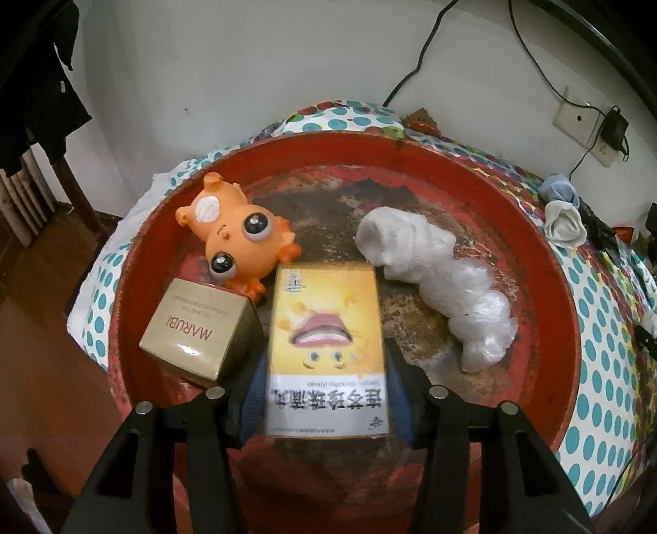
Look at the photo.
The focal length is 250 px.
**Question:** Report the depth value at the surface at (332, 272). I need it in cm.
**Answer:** 13.1

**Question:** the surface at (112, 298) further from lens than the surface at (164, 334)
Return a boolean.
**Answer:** true

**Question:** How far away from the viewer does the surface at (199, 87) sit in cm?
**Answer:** 37.1

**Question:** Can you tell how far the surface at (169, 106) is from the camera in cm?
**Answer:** 41.5

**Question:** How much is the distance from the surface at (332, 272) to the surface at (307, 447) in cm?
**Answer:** 9.3

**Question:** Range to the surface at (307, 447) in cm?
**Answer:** 10.8

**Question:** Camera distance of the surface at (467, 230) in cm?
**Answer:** 20.6

